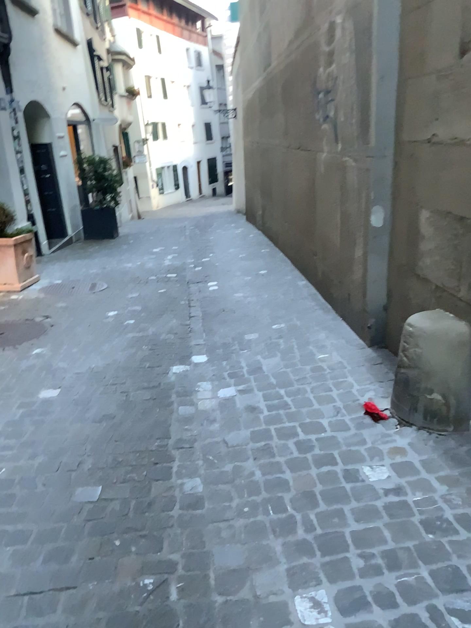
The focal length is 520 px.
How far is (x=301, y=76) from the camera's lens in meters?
4.89

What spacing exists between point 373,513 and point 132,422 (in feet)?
4.05

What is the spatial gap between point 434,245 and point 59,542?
2.05 metres

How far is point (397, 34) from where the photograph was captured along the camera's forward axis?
2.70m

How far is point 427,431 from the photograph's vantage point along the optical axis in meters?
2.25

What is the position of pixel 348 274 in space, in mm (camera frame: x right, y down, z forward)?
(775, -220, 3547)

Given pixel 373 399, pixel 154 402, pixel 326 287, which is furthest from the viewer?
pixel 326 287

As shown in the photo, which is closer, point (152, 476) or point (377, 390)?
point (152, 476)

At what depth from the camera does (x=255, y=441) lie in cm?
231

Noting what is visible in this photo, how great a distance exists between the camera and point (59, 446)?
233cm

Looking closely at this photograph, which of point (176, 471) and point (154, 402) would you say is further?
point (154, 402)

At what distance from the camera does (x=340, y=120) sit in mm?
3520

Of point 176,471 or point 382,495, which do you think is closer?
point 382,495

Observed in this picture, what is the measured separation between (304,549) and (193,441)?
815 mm

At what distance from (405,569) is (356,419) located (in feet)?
2.93

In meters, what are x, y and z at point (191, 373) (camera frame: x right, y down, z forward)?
(-0.25, 0.39, 3.09)

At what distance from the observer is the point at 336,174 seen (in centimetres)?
386

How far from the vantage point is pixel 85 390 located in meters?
2.91

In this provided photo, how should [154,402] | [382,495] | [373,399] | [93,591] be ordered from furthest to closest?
[154,402]
[373,399]
[382,495]
[93,591]

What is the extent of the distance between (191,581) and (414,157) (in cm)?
219

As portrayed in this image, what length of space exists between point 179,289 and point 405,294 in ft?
8.27

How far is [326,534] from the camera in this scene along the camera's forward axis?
1.71 metres

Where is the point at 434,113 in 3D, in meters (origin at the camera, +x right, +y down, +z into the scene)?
(0.92, -0.90, 2.41)
